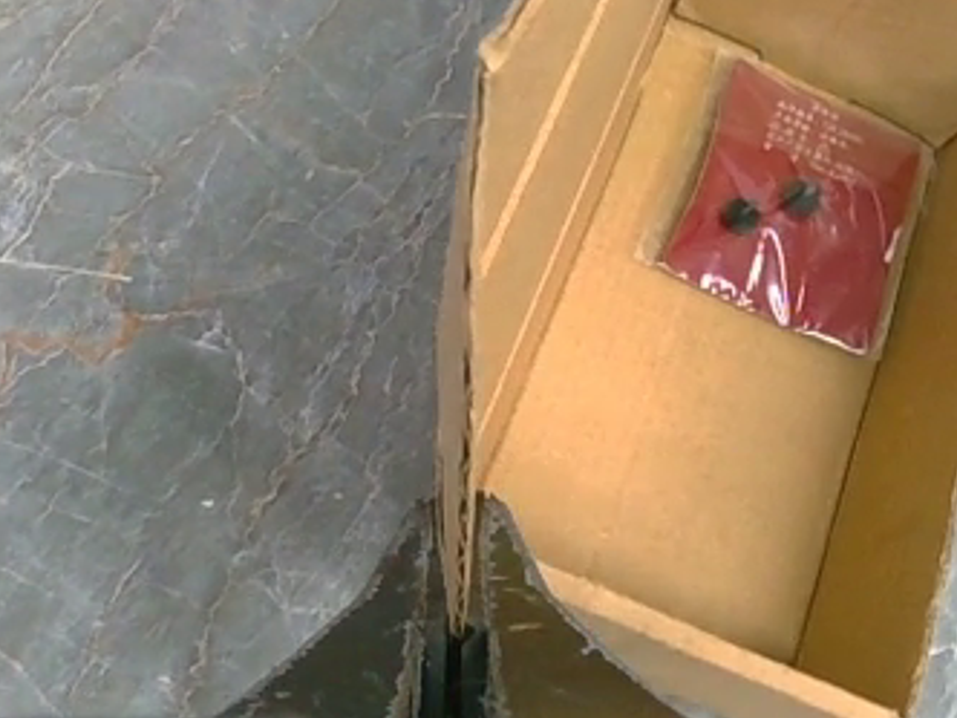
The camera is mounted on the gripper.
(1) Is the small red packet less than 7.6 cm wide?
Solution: Yes
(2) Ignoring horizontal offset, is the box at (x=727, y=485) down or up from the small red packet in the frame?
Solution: Down
